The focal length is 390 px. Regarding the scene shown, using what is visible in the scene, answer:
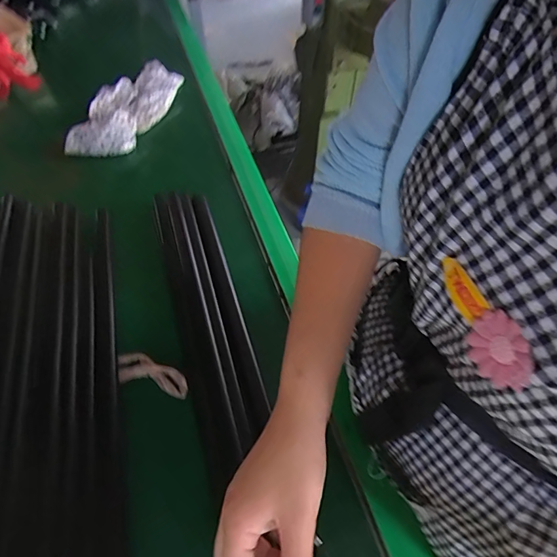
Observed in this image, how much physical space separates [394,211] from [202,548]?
370 millimetres

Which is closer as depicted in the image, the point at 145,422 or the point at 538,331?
the point at 538,331

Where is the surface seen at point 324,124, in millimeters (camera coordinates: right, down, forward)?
(142, -482, 1222)

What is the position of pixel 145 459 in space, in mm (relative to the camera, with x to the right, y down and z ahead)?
(-150, 203, 441)

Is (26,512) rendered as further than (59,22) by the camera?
No

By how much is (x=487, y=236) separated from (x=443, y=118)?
0.242 ft

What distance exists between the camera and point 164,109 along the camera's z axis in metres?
0.79

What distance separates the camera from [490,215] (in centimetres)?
19.1

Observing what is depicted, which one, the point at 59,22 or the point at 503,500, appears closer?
the point at 503,500

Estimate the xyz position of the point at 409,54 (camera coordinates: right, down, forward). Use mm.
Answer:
(79, -136, 237)

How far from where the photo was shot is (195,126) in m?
0.91

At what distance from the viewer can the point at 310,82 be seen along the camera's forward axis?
3.898 feet

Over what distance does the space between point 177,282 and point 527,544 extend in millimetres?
484

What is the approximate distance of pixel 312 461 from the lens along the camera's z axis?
0.27 meters

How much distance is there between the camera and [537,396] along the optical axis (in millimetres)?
187

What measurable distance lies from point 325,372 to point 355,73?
1071 millimetres

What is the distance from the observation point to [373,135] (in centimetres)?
29.4

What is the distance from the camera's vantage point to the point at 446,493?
1.011 ft

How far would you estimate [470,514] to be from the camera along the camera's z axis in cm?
29.9

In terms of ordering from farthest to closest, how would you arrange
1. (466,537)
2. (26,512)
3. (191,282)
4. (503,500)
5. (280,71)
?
(280,71)
(191,282)
(26,512)
(466,537)
(503,500)

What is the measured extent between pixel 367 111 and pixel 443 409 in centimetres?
23.2

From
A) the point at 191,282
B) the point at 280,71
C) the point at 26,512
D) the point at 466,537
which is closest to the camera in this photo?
the point at 466,537

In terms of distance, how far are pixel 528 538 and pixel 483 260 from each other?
8.58 inches
